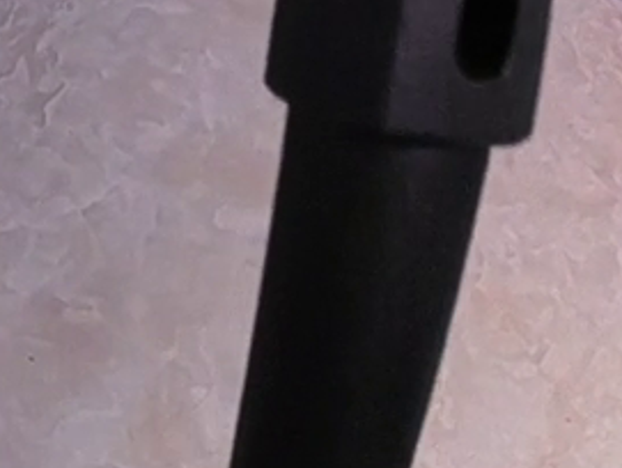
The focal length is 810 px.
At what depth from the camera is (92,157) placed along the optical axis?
13.33 inches

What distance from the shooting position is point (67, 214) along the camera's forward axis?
1.046 feet

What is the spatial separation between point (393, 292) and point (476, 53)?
0.051 ft

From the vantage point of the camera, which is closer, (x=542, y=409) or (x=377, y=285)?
(x=377, y=285)

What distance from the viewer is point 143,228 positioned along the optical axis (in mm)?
325

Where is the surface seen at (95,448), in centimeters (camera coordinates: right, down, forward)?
(-7.3, 7.5, 26.7)

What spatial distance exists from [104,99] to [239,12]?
9.7cm

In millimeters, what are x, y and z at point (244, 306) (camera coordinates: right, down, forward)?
(-26, 28, 315)

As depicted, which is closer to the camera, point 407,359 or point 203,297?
point 407,359

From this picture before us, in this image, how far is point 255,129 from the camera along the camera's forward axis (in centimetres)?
36.8

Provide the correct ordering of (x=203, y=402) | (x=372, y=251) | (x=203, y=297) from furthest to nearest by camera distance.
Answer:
(x=203, y=297) → (x=203, y=402) → (x=372, y=251)

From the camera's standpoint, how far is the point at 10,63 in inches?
14.14

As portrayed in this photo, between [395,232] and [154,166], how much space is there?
11.99 inches

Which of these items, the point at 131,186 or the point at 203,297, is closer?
the point at 203,297

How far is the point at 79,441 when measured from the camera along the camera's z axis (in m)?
0.267

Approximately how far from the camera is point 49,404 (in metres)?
0.272

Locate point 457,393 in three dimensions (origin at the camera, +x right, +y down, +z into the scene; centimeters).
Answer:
(5.8, 6.2, 31.3)

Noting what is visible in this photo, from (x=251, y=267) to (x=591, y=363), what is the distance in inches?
5.98

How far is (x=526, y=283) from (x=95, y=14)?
247mm

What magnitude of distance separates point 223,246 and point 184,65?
0.346ft

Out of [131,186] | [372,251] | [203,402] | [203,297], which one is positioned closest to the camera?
[372,251]

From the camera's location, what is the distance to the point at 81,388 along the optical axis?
0.279 meters

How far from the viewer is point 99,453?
0.877ft
